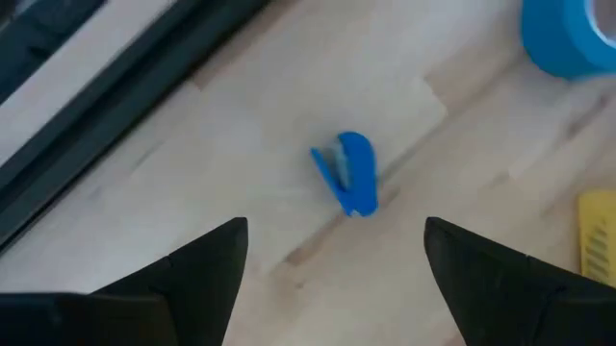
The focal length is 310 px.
[request] Gripper vs the loose roll at (570,39) in the camera picture: move up or move down to point straight at it? Use a full sentence.
[reply] In the gripper's camera frame, the direction toward the loose roll at (570,39) is up.
[request] I need to line up with the loose roll at (570,39). How far sideways? A rough figure will do. Use a full sentence.
[reply] Compared with the fingertips, the loose roll at (570,39) sits off to the side by 10 centimetres right.
[request] Advance the TCP 7 centimetres along its approach direction: would it remain short of the small blue stapler remover at (346,173)? Return a boolean.
[reply] False
[request] Compute the distance along the gripper's forward axis from the finger tips to the loose roll at (570,39). A rough figure will do. Use a full sentence.
[reply] Along the gripper's pointing direction, the loose roll at (570,39) lies ahead of the fingertips by 5 centimetres.
[request] sideways + vertical offset from gripper axis to the small blue stapler remover at (346,173)
A rough figure will do. Use a full sentence.
[reply] Lining up the fingers on the small blue stapler remover at (346,173) means moving them 1 centimetre right and 1 centimetre up.
